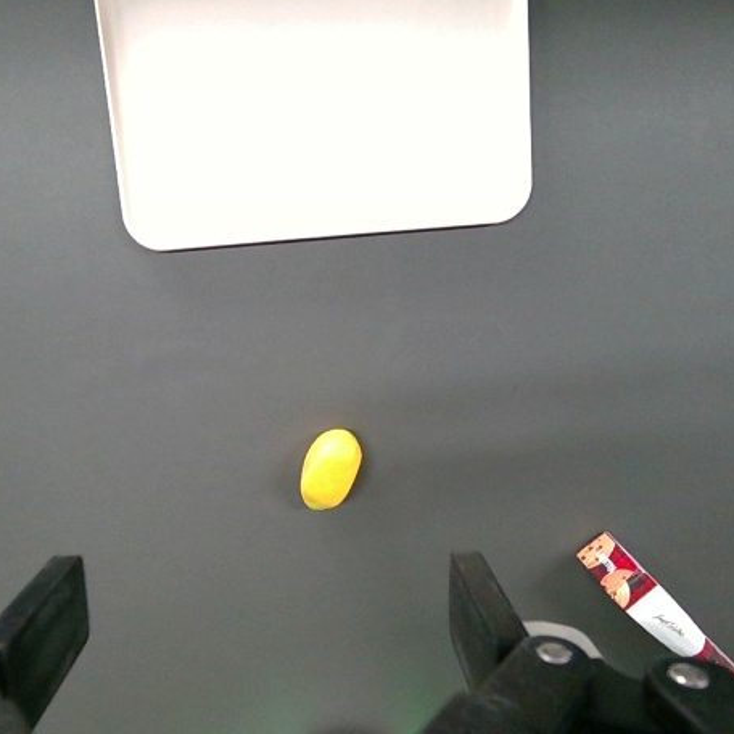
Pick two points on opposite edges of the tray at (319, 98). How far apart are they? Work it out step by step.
Actual size ~ 38.3 cm
Edges: (109, 106), (530, 98)
Size in pixels = sqrt((530 - 109)**2 + (106 - 98)**2) = 421 px
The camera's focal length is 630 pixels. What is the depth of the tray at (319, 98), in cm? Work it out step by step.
Distance = focal length * actual size / size in pixels = 630 * 38.3 / 421 = 57.3 cm
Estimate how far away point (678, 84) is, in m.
0.567
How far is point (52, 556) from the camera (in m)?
0.655
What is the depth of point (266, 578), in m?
0.662
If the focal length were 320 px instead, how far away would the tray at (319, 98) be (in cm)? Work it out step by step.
Distance = focal length * actual size / size in pixels = 320 * 38.3 / 421 = 29.1 cm
